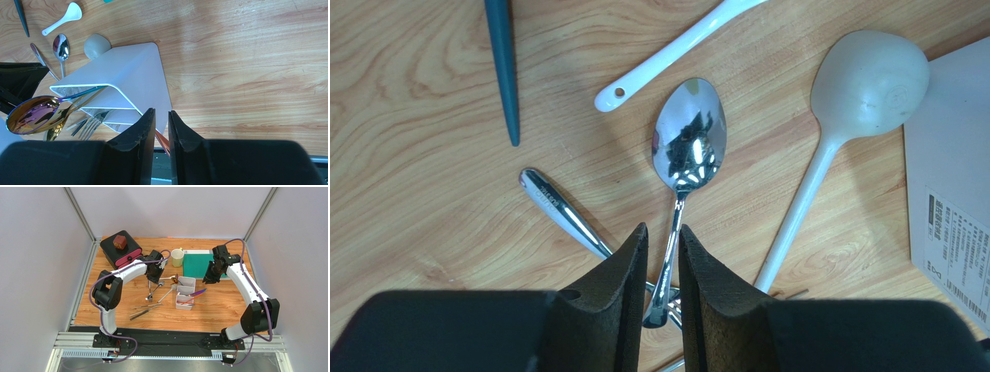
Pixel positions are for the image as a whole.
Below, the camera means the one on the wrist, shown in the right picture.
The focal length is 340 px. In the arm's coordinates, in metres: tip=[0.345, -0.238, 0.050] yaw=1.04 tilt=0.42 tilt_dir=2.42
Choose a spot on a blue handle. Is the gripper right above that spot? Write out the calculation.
Blue handle: at (502, 62)
Going straight down, the gripper lands at: (657, 192)
Gap right in the image: about -0.067 m
Gap up in the image: about 0.069 m
Image right, in the arm's axes = (cos(yaw), sin(yaw)) = (cos(1.04), sin(1.04)) = (0.506, 0.862)
Image up, in the arm's axes = (-sin(yaw), cos(yaw)) = (-0.862, 0.506)
Move = gap right * image right + gap up * image up = -0.067 * (0.506, 0.862) + 0.069 * (-0.862, 0.506) = (-0.093, -0.023) m
New position = tip + move = (0.345, -0.238) + (-0.093, -0.023) = (0.252, -0.261) m
Distance to move = sqrt((-0.093)^2 + (-0.023)^2) = 0.096 m
Lined up (within 0.02 m)? 0.096 >= 0.02, so no
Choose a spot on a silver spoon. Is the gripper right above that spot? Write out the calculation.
Silver spoon: at (689, 143)
Going straight down, the gripper lands at: (657, 192)
Gap right in the image: about 0.013 m
Gap up in the image: about 0.035 m
Image right, in the arm's axes = (cos(yaw), sin(yaw)) = (cos(1.04), sin(1.04)) = (0.506, 0.862)
Image up, in the arm's axes = (-sin(yaw), cos(yaw)) = (-0.862, 0.506)
Move = gap right * image right + gap up * image up = 0.013 * (0.506, 0.862) + 0.035 * (-0.862, 0.506) = (-0.024, 0.029) m
New position = tip + move = (0.345, -0.238) + (-0.024, 0.029) = (0.321, -0.209) m
Distance to move = sqrt((-0.024)^2 + 0.029^2) = 0.038 m
Lined up (within 0.02 m)? 0.038 >= 0.02, so no
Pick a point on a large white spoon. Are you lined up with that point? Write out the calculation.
Large white spoon: at (865, 85)
Going straight down, the gripper lands at: (657, 192)
Gap right in the image: about 0.085 m
Gap up in the image: about 0.062 m
Image right, in the arm's axes = (cos(yaw), sin(yaw)) = (cos(1.04), sin(1.04)) = (0.506, 0.862)
Image up, in the arm's axes = (-sin(yaw), cos(yaw)) = (-0.862, 0.506)
Move = gap right * image right + gap up * image up = 0.085 * (0.506, 0.862) + 0.062 * (-0.862, 0.506) = (-0.010, 0.105) m
New position = tip + move = (0.345, -0.238) + (-0.010, 0.105) = (0.335, -0.133) m
Distance to move = sqrt((-0.010)^2 + 0.105^2) = 0.105 m
Lined up (within 0.02 m)? 0.105 >= 0.02, so no
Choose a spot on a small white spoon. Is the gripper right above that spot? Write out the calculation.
Small white spoon: at (671, 55)
Going straight down, the gripper lands at: (657, 192)
Gap right in the image: about 0.005 m
Gap up in the image: about 0.072 m
Image right, in the arm's axes = (cos(yaw), sin(yaw)) = (cos(1.04), sin(1.04)) = (0.506, 0.862)
Image up, in the arm's axes = (-sin(yaw), cos(yaw)) = (-0.862, 0.506)
Move = gap right * image right + gap up * image up = 0.005 * (0.506, 0.862) + 0.072 * (-0.862, 0.506) = (-0.060, 0.041) m
New position = tip + move = (0.345, -0.238) + (-0.060, 0.041) = (0.285, -0.197) m
Distance to move = sqrt((-0.060)^2 + 0.041^2) = 0.073 m
Lined up (within 0.02 m)? 0.073 >= 0.02, so no
